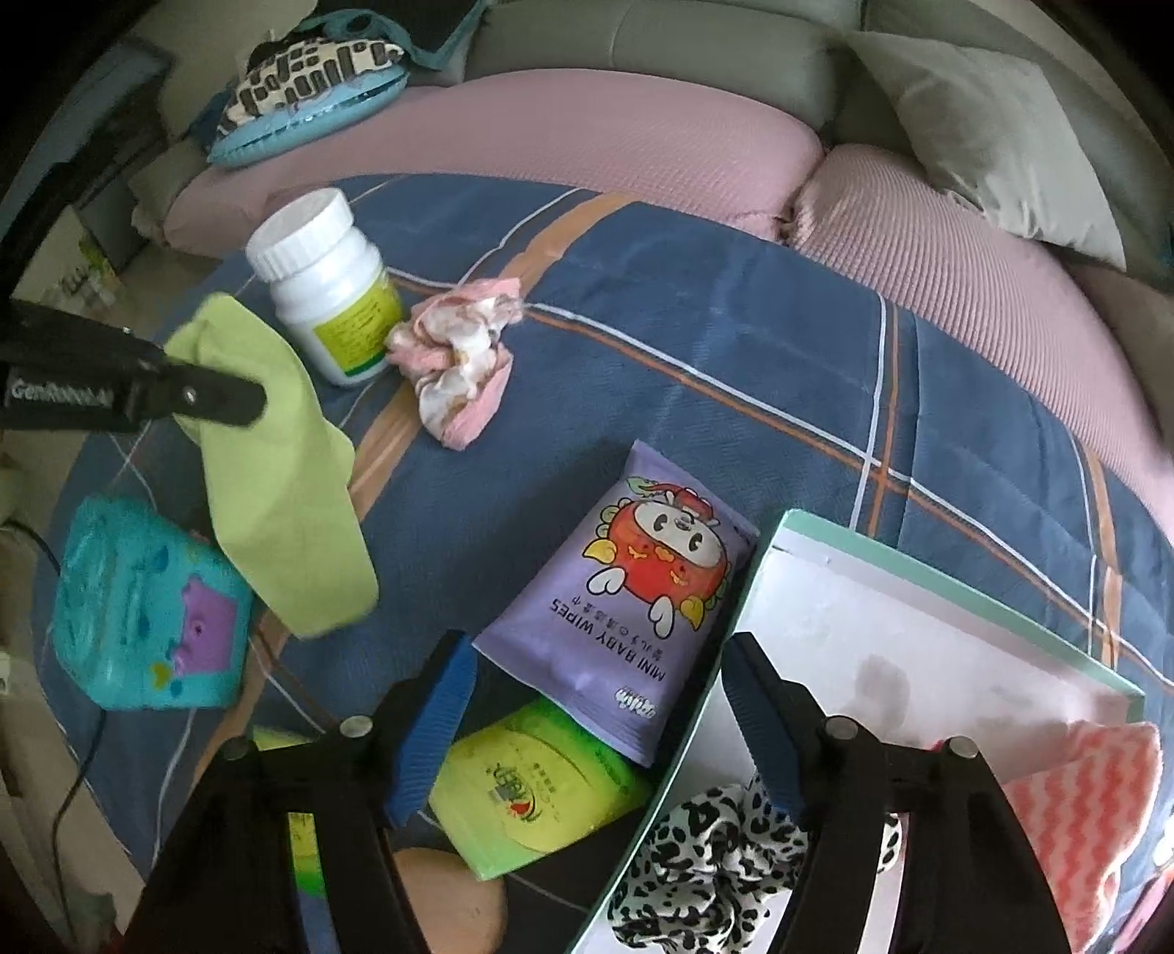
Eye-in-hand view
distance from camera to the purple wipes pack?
5.2 inches
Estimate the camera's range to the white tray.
5.7 inches
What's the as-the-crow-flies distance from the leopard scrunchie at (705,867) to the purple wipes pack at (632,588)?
3.5 inches
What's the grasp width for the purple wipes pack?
2.1 inches
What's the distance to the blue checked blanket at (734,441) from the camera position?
7.2 inches
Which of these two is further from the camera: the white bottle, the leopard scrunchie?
the white bottle
